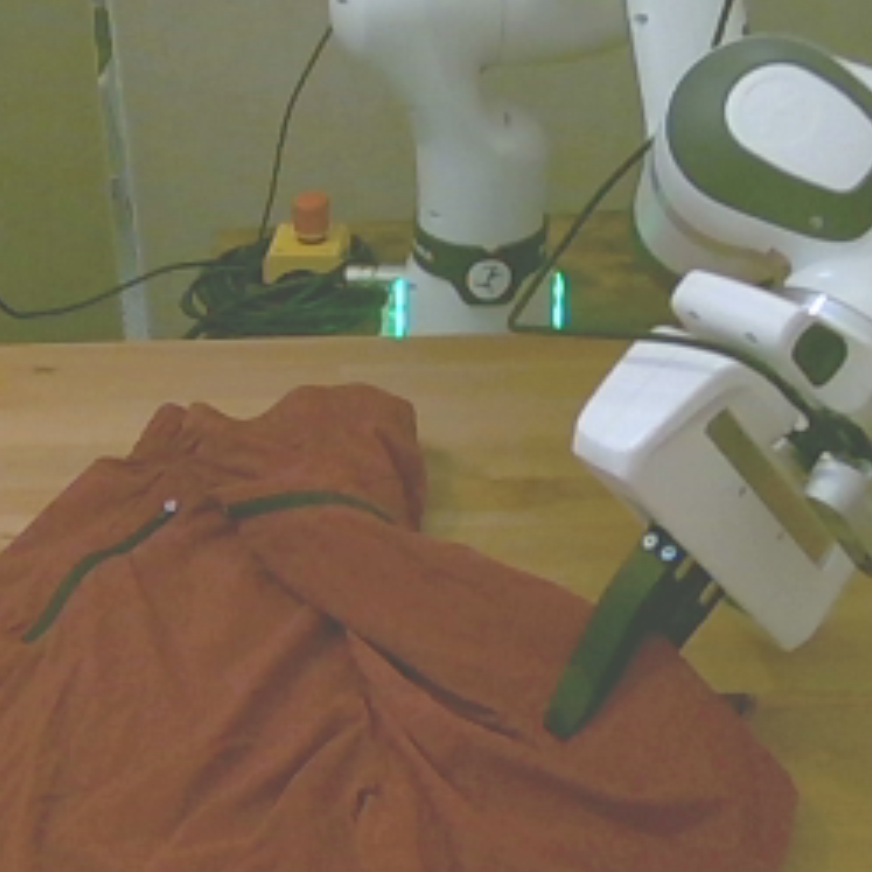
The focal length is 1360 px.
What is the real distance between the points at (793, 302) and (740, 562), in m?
0.119
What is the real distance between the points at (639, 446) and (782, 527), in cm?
11.9
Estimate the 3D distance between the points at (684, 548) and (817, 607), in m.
0.110
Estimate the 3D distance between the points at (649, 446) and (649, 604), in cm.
9.0
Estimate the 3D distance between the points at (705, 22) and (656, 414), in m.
0.287
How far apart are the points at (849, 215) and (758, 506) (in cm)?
13.2
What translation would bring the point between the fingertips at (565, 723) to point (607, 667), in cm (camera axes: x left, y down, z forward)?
-1.6, -2.8, -1.5
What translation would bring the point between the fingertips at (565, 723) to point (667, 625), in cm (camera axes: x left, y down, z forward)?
-4.5, -4.6, -0.6
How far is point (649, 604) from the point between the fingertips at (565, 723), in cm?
6.9
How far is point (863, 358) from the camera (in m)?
0.576
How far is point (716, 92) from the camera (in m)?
0.603
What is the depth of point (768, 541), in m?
0.622
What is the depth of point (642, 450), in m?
0.551
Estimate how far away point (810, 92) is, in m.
0.592
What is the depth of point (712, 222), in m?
0.621
